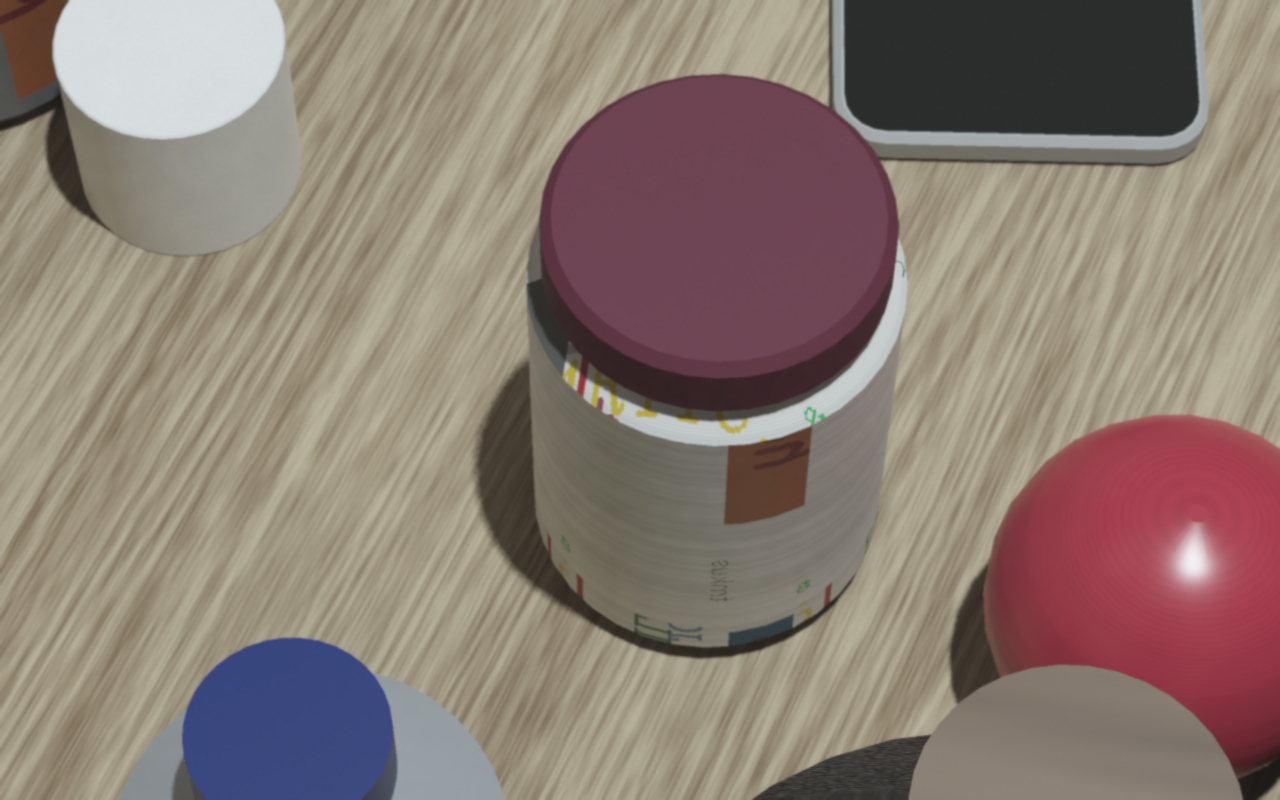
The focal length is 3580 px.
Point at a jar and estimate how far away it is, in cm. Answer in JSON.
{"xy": [713, 357], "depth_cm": 58.2}
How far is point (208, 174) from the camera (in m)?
0.688
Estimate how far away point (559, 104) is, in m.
0.731
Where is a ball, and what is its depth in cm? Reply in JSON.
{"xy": [1152, 571], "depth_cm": 60.6}
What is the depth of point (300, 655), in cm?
51.5
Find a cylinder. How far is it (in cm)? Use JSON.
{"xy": [180, 117], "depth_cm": 67.7}
